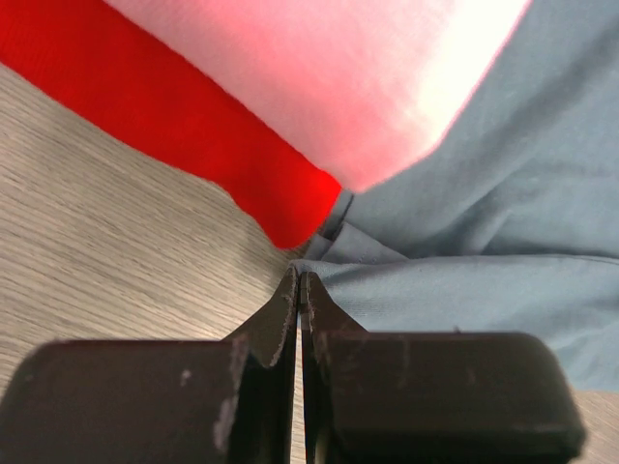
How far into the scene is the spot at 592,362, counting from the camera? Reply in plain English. Looking through the camera, the spot at 592,362 is about 29.4 centimeters away.
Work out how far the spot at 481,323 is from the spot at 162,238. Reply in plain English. The estimated distance from the spot at 162,238 to the spot at 481,323 is 19.5 centimeters.
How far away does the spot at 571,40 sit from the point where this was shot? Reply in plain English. The spot at 571,40 is at a depth of 20.8 centimeters.
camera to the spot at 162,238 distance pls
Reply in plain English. The depth of the spot at 162,238 is 16.3 centimeters.
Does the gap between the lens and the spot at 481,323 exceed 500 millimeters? No.
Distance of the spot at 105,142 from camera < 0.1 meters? No.
